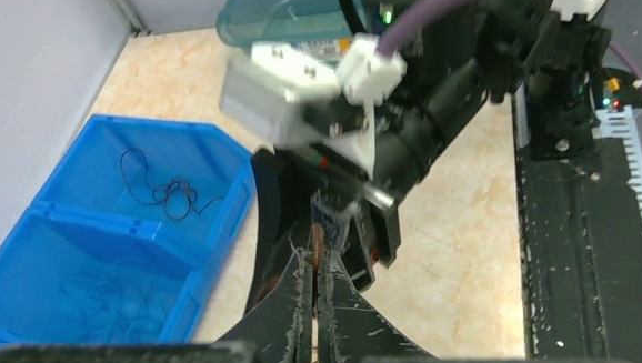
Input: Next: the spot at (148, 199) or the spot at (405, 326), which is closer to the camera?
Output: spot at (405, 326)
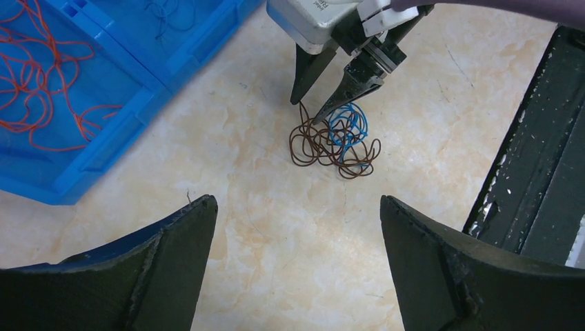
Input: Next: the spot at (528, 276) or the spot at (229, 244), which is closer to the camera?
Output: spot at (528, 276)
